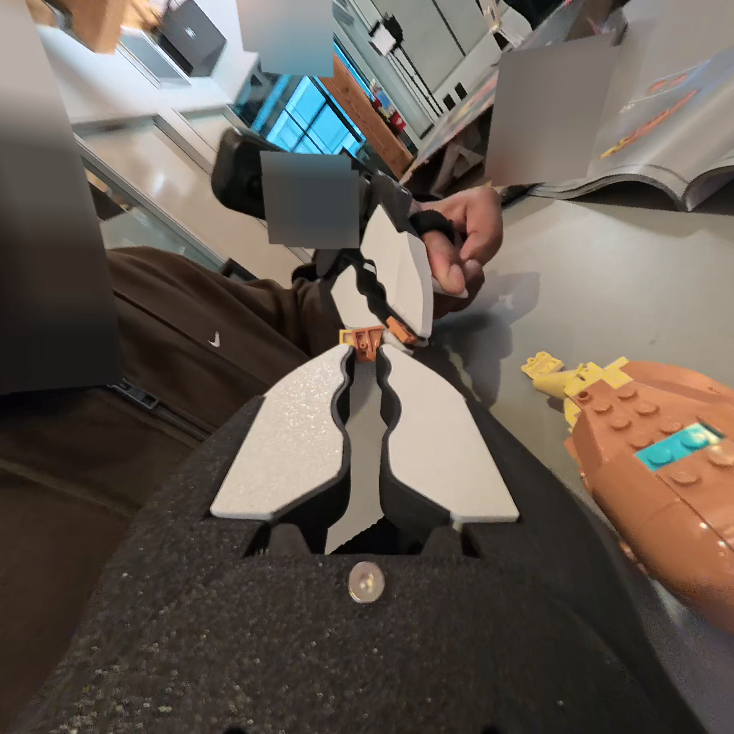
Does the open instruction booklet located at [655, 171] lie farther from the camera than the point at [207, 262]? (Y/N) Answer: N.
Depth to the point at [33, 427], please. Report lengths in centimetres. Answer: 21.0
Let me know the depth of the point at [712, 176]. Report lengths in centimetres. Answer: 15.8
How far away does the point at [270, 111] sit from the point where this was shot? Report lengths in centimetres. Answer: 423.1
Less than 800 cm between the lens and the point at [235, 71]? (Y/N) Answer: Y.
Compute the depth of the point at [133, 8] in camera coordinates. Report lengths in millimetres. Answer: 2809
